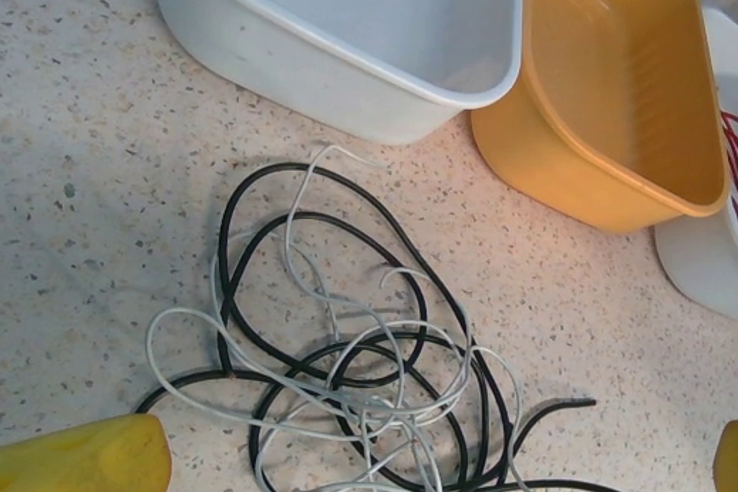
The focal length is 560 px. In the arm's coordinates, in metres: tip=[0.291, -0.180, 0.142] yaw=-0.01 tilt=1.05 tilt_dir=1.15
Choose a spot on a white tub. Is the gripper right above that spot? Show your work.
White tub: pixel (370, 19)
Spot straight below the gripper: (226, 480)
Error right in the image ≈ 0.036 m
Error up in the image ≈ 0.236 m
Image right, in the arm's axes = (cos(yaw), sin(yaw)) = (cos(-0.01), sin(-0.01)) = (1.000, -0.010)
Image up, in the arm's axes = (-sin(yaw), cos(yaw)) = (0.010, 1.000)
Move = error right × image right + error up × image up = 0.036 × (1.000, -0.010) + 0.236 × (0.010, 1.000) = (0.038, 0.236) m
New position = tip + move = (0.291, -0.180) + (0.038, 0.236) = (0.329, 0.056) m
Length of the move = √(0.038² + 0.236²) = 0.239 m
Lined up (within 0.02 m)? 0.239 ≥ 0.02, so no
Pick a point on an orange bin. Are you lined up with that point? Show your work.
Orange bin: pixel (605, 132)
Spot straight below the gripper: (226, 480)
Error right in the image ≈ 0.223 m
Error up in the image ≈ 0.237 m
Image right, in the arm's axes = (cos(yaw), sin(yaw)) = (cos(-0.01), sin(-0.01)) = (1.000, -0.010)
Image up, in the arm's axes = (-sin(yaw), cos(yaw)) = (0.010, 1.000)
Move = error right × image right + error up × image up = 0.223 × (1.000, -0.010) + 0.237 × (0.010, 1.000) = (0.225, 0.235) m
New position = tip + move = (0.291, -0.180) + (0.225, 0.235) = (0.516, 0.055) m
Length of the move = √(0.225² + 0.235²) = 0.325 m
Lined up (within 0.02 m)? 0.325 ≥ 0.02, so no
